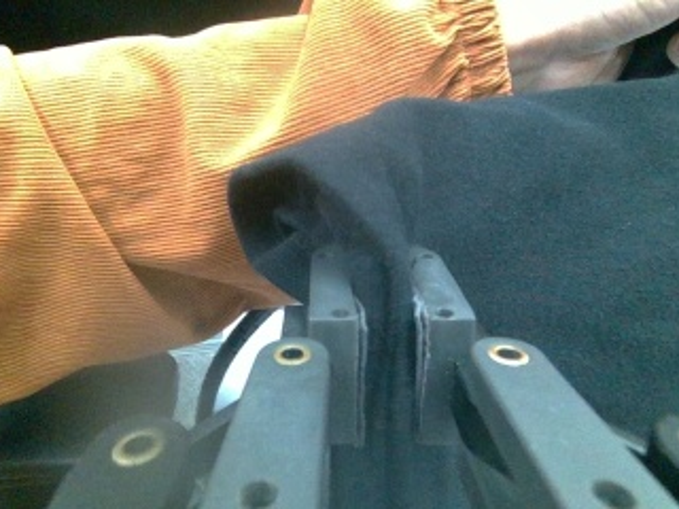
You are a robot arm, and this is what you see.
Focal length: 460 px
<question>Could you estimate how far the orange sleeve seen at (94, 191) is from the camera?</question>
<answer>16.9 cm.</answer>
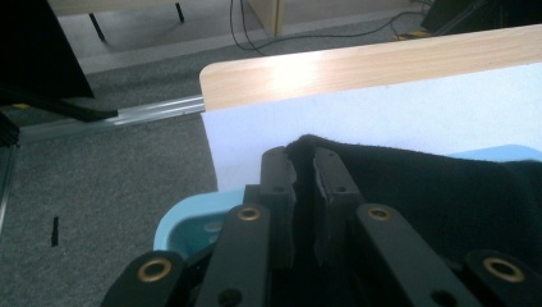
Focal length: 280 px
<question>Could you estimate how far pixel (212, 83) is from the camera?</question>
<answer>32.5 cm.</answer>
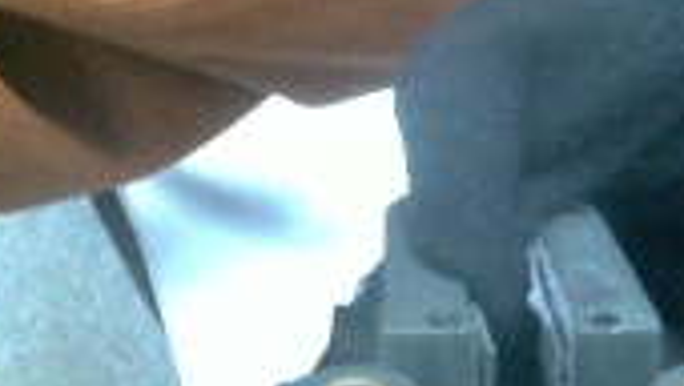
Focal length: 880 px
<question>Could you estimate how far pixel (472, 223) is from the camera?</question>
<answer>9.2 cm.</answer>
